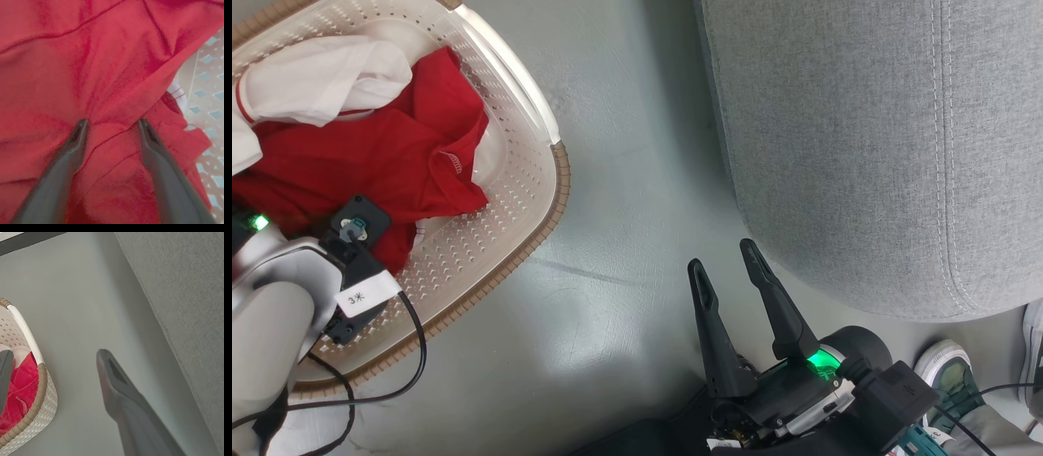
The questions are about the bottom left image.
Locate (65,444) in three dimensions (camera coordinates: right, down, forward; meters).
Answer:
(-0.074, 0.165, 0.335)

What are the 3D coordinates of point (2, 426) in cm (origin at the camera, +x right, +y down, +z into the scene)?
(-17.1, 13.3, 30.4)

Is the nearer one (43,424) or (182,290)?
(182,290)

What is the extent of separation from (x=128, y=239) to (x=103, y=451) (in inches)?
12.89

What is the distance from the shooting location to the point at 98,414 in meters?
0.356

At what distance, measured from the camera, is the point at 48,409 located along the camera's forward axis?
287mm

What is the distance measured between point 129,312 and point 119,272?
107mm

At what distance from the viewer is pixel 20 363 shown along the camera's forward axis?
0.359 meters

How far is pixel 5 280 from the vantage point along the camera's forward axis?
0.518 m

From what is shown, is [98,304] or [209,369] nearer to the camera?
[209,369]

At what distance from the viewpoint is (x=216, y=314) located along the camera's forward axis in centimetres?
18.0

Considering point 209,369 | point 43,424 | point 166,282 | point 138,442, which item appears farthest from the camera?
point 43,424

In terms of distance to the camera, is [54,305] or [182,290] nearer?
[182,290]

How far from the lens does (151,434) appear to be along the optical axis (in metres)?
0.071

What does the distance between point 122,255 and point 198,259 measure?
352mm

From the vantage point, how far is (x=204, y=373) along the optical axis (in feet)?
0.738

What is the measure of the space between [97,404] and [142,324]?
174mm

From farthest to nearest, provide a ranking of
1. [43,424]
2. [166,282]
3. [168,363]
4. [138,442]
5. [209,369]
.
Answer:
[168,363] > [43,424] > [166,282] > [209,369] > [138,442]

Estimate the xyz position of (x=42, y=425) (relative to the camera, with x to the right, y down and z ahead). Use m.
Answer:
(-0.107, 0.130, 0.315)

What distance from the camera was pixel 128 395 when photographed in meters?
0.085

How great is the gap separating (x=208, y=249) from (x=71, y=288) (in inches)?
14.09

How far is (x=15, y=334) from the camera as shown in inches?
14.15

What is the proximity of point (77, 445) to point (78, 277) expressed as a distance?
0.359 metres
